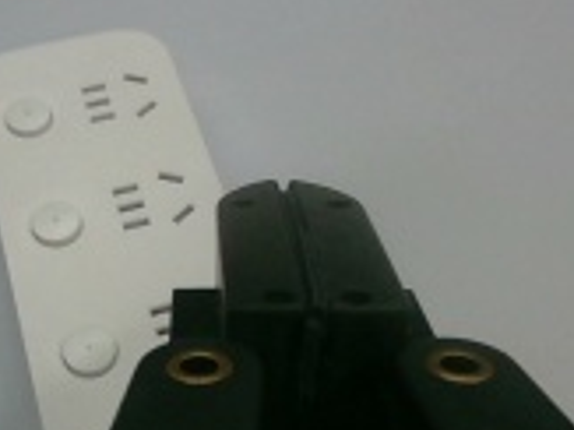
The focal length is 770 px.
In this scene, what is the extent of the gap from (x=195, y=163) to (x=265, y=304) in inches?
6.34

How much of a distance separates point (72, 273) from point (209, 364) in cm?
14.8

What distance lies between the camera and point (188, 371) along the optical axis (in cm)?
7.6

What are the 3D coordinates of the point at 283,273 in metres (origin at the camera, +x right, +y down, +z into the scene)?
(-0.001, 0.007, 0.092)

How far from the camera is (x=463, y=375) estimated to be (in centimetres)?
7.8

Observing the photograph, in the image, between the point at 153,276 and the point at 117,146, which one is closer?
the point at 153,276

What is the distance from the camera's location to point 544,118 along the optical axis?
12.16 inches

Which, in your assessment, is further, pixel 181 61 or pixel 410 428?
pixel 181 61

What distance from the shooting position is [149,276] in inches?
8.52

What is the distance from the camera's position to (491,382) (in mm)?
76

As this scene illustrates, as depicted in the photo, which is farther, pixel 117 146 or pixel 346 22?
pixel 346 22

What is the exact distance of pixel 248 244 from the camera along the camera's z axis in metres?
0.099

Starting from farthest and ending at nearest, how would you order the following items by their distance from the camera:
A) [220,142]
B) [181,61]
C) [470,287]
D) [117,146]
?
[181,61] → [220,142] → [470,287] → [117,146]

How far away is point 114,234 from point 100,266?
0.011 meters

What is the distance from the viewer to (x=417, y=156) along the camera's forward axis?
29.2 cm

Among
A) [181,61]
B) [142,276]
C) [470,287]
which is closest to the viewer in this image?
[142,276]

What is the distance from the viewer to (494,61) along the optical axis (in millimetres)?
324

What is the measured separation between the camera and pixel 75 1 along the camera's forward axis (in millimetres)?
325

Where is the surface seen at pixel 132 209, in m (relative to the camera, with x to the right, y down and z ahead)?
(-0.047, -0.001, 0.229)

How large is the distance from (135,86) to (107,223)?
0.183ft

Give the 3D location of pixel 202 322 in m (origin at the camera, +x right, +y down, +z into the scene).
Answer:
(-0.011, 0.013, 0.093)

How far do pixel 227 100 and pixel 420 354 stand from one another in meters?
0.231

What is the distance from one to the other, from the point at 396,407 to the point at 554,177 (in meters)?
0.234
